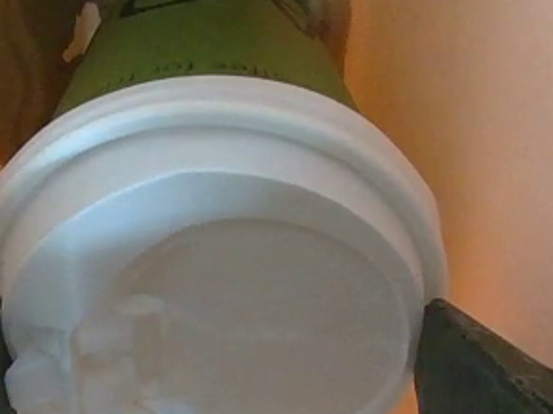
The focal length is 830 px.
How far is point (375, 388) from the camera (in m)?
0.138
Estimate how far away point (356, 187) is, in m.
0.125
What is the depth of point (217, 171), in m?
0.119
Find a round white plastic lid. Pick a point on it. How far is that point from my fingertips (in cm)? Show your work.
Where the fingertips would meet: pixel (216, 314), depth ≈ 14.9 cm
Round white plastic lid: pixel (209, 264), depth ≈ 12.7 cm
Forward = object depth − fingertip depth = 12.7 − 14.9 = -2.2 cm
Right of the fingertips ≈ -0.1 cm
Down from the fingertips ≈ -1.0 cm
Total distance = √(forward² + right² + down²) = √((-2.2)² + (-0.1)² + (-1.0)²) = 2.4 cm
